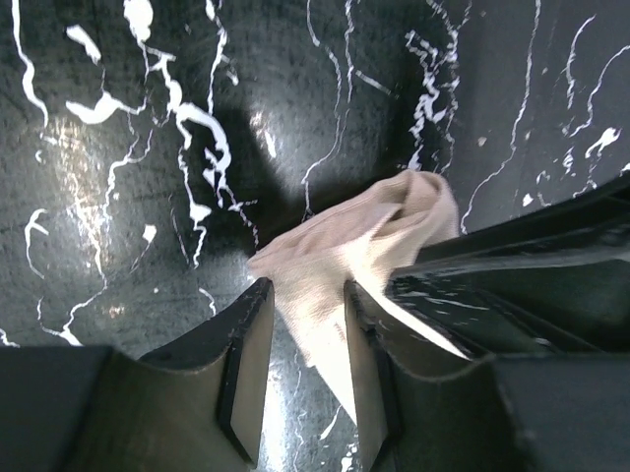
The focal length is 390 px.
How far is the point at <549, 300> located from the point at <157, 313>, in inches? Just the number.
5.9

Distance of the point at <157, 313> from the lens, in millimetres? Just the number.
165

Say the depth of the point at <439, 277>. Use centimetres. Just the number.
13.2

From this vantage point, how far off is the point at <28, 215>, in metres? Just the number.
0.136

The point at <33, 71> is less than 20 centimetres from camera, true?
Yes.

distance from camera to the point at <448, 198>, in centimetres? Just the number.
16.4

